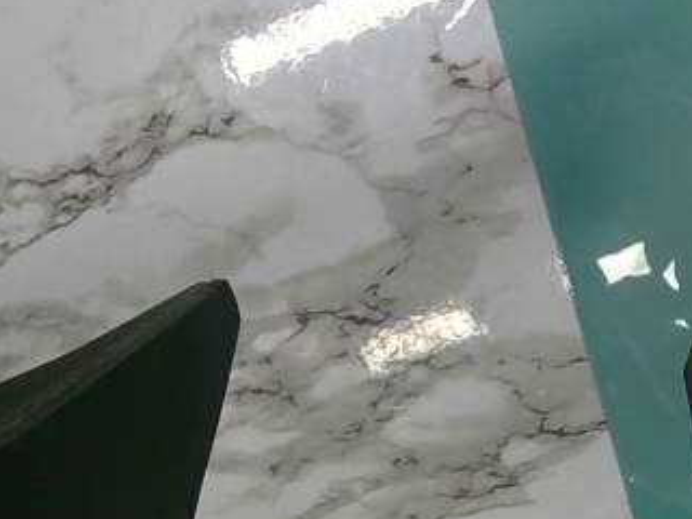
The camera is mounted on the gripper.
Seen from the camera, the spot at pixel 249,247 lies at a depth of 276mm.
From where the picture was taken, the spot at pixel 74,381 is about 113mm away.
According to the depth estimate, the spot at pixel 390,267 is 271mm from the camera.
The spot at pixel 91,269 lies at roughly 286mm from the camera.
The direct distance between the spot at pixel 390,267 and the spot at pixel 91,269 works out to 95mm.
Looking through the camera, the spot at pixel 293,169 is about 268mm away.
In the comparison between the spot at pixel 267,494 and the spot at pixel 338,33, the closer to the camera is the spot at pixel 338,33.
